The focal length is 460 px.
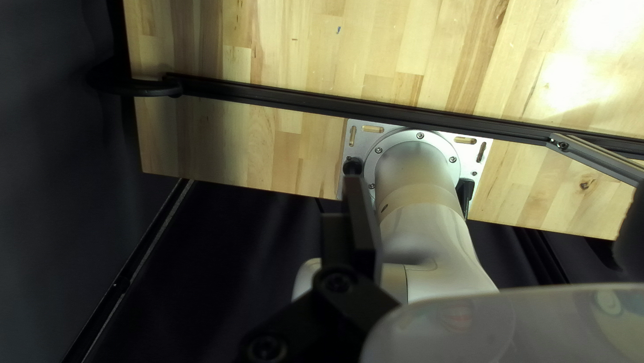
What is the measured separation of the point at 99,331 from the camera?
2.279 ft

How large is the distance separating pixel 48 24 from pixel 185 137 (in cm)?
20.5

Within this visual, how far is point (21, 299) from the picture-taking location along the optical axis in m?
0.544

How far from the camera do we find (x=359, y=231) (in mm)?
114

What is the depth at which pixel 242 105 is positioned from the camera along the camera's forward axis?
60.2 cm

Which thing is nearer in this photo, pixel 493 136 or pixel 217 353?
pixel 493 136

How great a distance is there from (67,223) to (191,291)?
0.830 ft

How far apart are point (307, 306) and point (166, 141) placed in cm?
58.5

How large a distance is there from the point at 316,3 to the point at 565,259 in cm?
67.1

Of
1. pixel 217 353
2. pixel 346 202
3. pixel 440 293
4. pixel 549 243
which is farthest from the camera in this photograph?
pixel 549 243

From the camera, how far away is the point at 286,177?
0.656 m

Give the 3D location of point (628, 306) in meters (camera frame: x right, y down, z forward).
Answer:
(0.050, 0.020, 0.075)

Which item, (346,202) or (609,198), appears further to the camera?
(609,198)

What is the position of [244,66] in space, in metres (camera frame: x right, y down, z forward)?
(-0.097, -0.143, 0.575)

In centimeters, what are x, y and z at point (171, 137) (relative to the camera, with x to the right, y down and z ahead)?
(-21.0, -6.2, 63.6)

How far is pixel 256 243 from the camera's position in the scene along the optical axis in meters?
0.888

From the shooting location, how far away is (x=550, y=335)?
70mm

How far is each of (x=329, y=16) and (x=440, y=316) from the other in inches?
19.99

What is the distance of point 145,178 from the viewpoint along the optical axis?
32.32 inches

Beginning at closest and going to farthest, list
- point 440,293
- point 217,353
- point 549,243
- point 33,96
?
point 440,293
point 33,96
point 217,353
point 549,243

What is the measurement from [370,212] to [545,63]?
1.670 feet

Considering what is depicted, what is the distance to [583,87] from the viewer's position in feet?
1.825

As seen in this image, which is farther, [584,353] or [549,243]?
[549,243]
